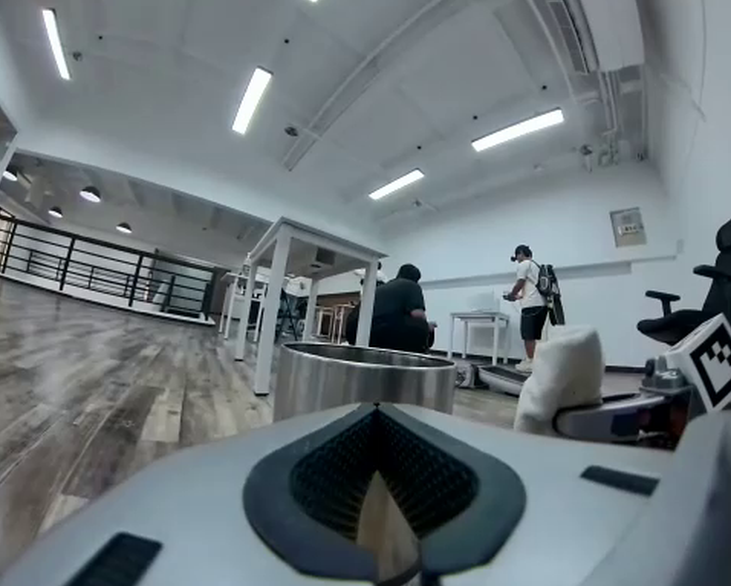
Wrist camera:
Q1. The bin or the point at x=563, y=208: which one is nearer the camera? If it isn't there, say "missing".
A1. The bin

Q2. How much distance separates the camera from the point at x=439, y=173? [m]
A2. 3.96 metres

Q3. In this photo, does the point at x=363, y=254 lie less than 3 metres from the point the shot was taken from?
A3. Yes

